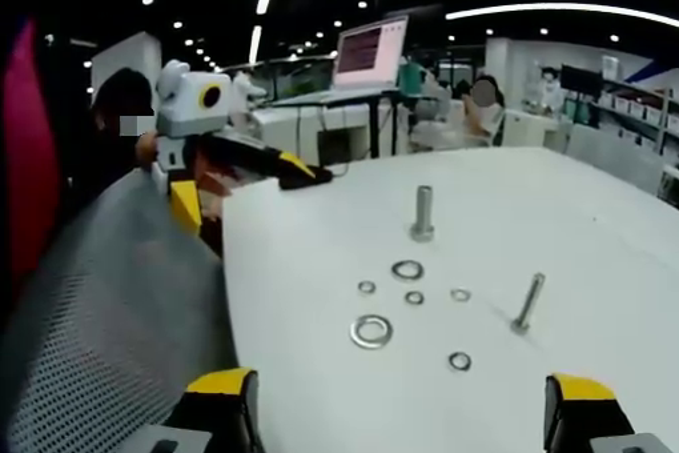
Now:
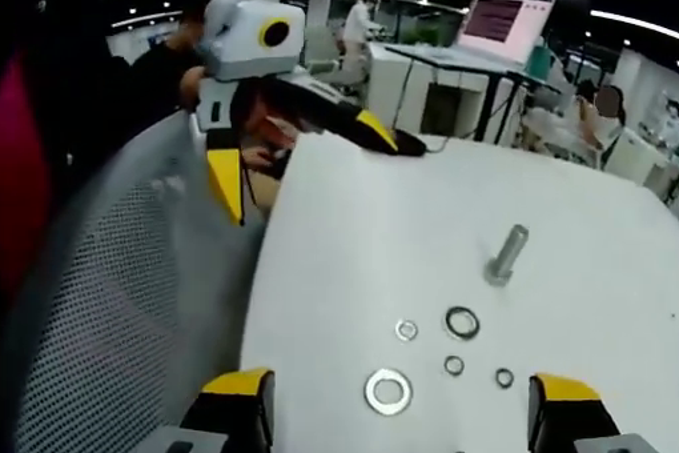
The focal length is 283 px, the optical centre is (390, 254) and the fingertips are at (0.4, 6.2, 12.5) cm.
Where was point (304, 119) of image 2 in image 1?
[237, 166]
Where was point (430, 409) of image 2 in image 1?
[411, 333]
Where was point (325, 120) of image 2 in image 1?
[255, 165]
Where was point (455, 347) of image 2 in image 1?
[410, 286]
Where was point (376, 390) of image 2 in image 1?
[360, 333]
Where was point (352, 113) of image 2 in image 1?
[275, 155]
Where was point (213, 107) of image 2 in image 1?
[170, 155]
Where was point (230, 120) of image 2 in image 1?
[184, 164]
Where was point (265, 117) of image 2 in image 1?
[205, 173]
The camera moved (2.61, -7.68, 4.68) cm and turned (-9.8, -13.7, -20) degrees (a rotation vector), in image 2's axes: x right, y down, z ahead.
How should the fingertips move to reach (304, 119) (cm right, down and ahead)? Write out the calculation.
Match in image 1: (237, 166)
Lens distortion: too large to triangulate
Depth ≈ 22.4 cm
Right of the camera ≈ -7.7 cm
Down from the camera ≈ -12.1 cm
Offset = (right, down, depth) - fingertips = (-7.7, -12.1, 22.4) - (0.4, 6.2, 12.5) = (-8.1, -18.3, 9.9) cm
Between the fingers? no
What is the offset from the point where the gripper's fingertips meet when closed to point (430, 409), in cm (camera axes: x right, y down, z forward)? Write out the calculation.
Match in image 1: (411, 333)
Lens distortion: too large to triangulate
Depth ≈ 18.6 cm
Right of the camera ≈ 3.0 cm
Down from the camera ≈ 11.5 cm
Offset = (right, down, depth) - fingertips = (3.0, 11.5, 18.6) - (0.4, 6.2, 12.5) = (2.6, 5.3, 6.1) cm
Between the fingers? no
